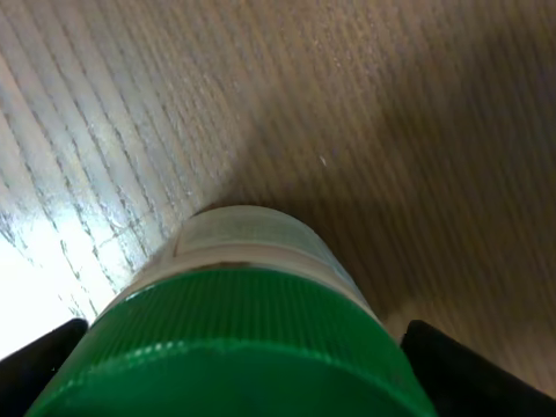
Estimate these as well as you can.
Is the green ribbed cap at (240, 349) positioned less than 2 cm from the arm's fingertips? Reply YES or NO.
NO.
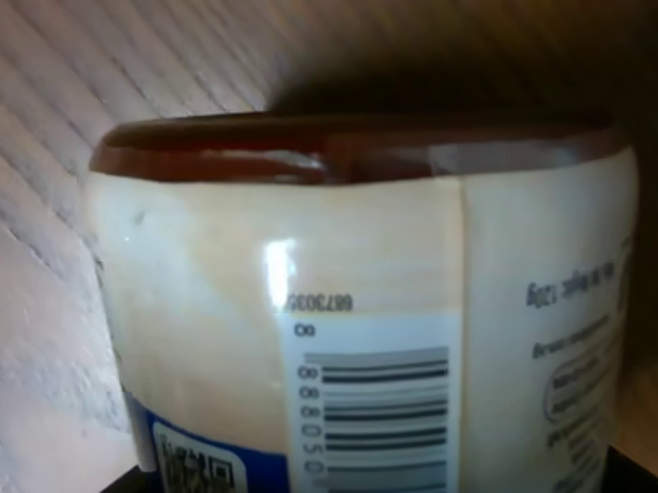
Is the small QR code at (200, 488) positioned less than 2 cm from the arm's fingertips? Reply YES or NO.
NO.
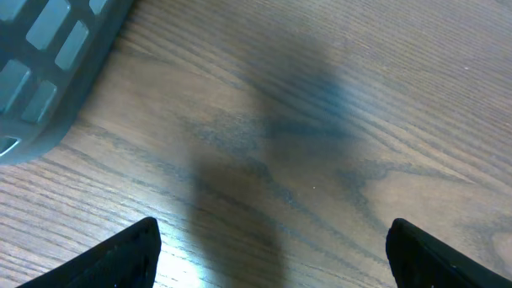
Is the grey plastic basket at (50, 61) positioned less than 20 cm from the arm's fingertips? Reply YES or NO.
YES.
